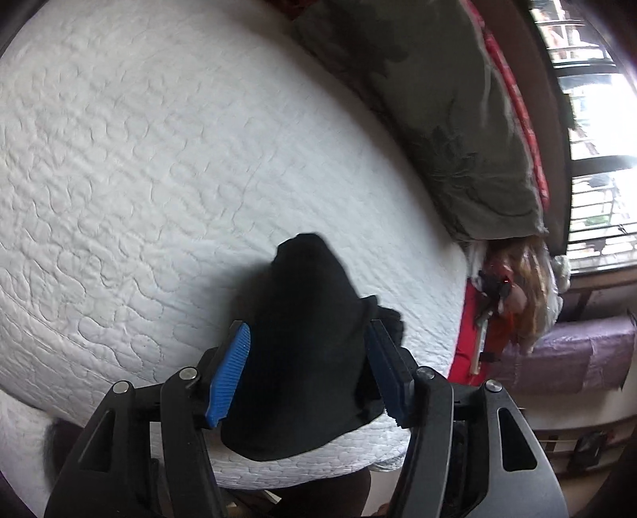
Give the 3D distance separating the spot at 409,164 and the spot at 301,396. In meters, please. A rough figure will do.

0.45

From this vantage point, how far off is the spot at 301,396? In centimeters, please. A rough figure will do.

13

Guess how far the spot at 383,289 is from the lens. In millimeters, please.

315

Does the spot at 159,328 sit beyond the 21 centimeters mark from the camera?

Nope

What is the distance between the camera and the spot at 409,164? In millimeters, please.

421

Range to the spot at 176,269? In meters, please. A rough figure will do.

0.15

